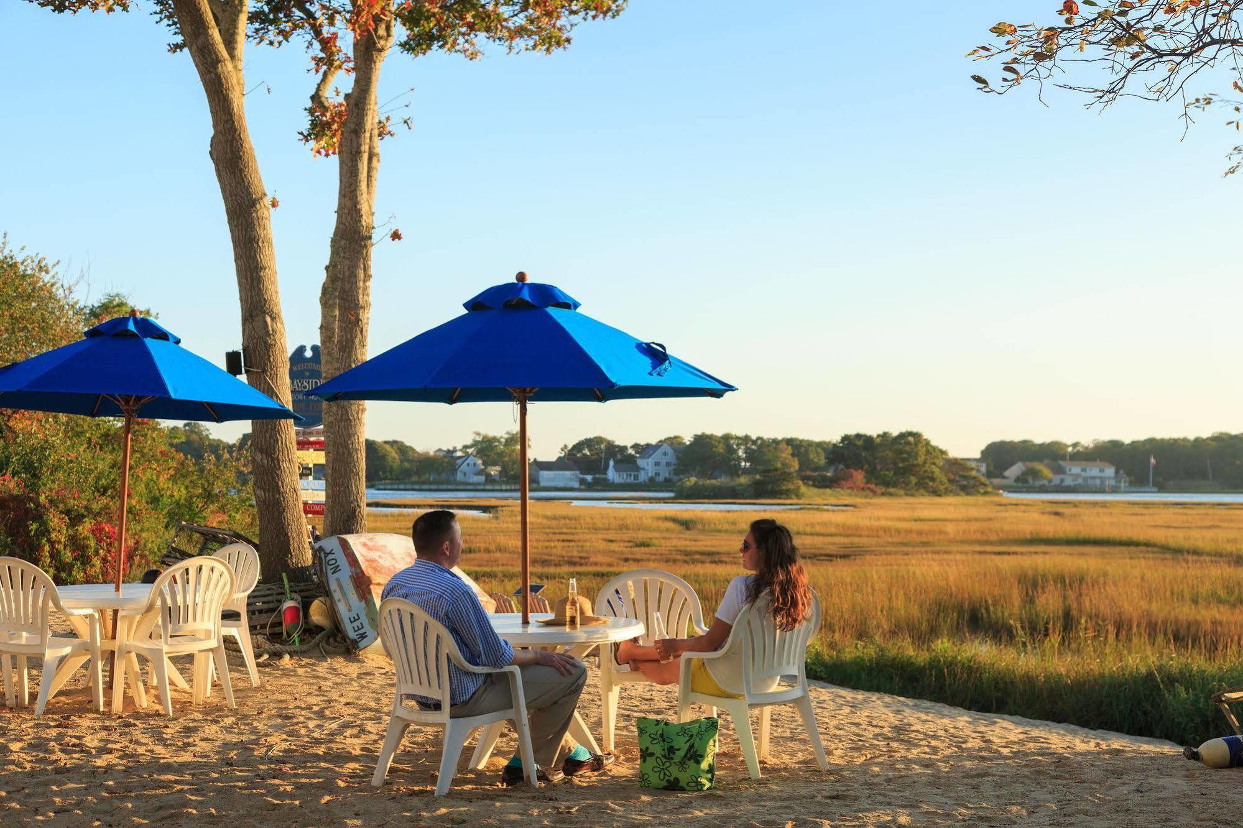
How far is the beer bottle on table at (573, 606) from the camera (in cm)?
519.9
